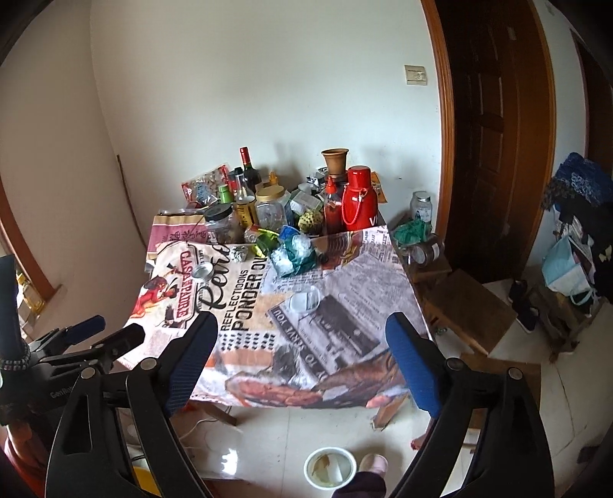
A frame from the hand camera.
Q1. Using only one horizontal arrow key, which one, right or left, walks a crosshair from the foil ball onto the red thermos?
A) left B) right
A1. B

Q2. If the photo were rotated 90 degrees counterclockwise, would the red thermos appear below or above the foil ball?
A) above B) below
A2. A

